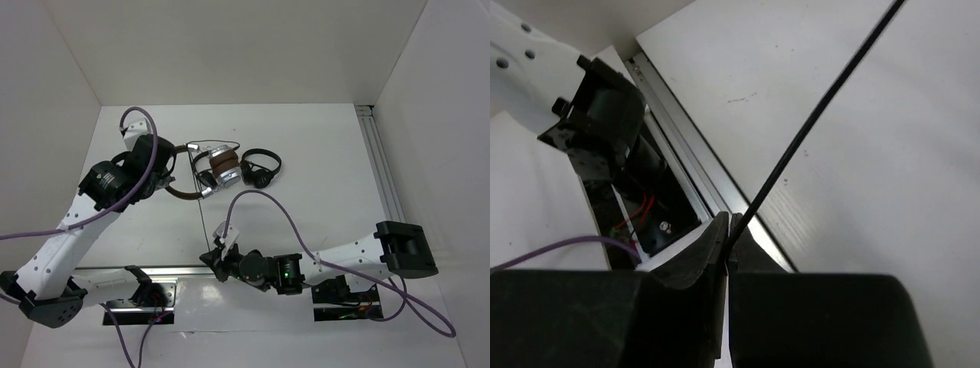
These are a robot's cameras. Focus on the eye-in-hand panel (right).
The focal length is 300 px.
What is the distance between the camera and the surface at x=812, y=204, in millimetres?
It's about 311 mm away.

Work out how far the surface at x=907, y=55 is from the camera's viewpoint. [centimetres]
The surface at x=907, y=55 sits about 37.0 cm away.

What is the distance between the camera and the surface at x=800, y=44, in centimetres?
Approximately 42.3 cm.

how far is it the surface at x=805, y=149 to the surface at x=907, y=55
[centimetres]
Roughly 18.3 cm in a straight line.

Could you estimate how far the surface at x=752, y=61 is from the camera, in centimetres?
It's about 43.1 cm away.

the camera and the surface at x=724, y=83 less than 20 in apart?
yes

